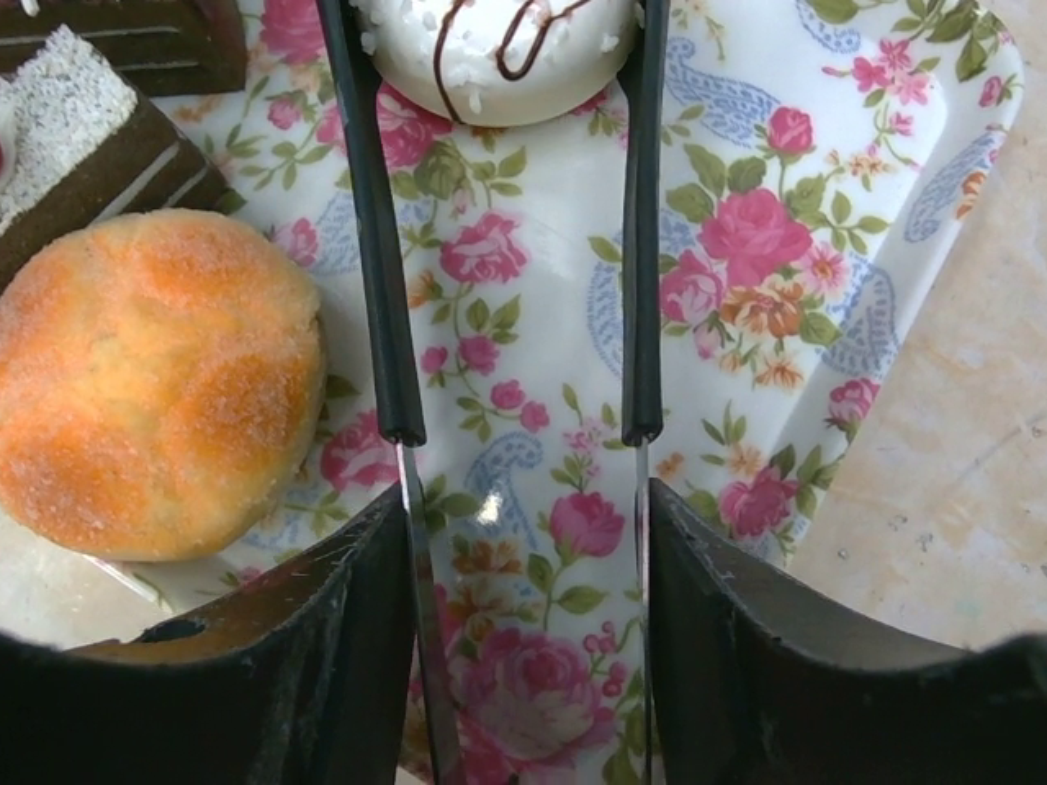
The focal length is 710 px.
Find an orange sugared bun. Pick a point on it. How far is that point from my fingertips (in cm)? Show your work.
Where the fingertips would meet: at (532, 495), depth ≈ 14.9 cm
Orange sugared bun: at (143, 385), depth ≈ 11.9 cm
Forward = object depth − fingertip depth = 11.9 − 14.9 = -3.0 cm
Right of the fingertips ≈ -6.6 cm
Down from the fingertips ≈ -2.3 cm
Straight-line distance = √(forward² + right² + down²) = √((-3.0)² + (-6.6)² + (-2.3)²) = 7.6 cm
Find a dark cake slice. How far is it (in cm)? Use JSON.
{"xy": [23, 148], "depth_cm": 13.0}
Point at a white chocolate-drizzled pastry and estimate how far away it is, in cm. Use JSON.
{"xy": [498, 48], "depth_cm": 14.4}
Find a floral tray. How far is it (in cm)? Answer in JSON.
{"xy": [774, 228], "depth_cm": 17.0}
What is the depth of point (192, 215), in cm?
13.5
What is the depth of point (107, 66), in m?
0.133
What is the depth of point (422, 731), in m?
0.137
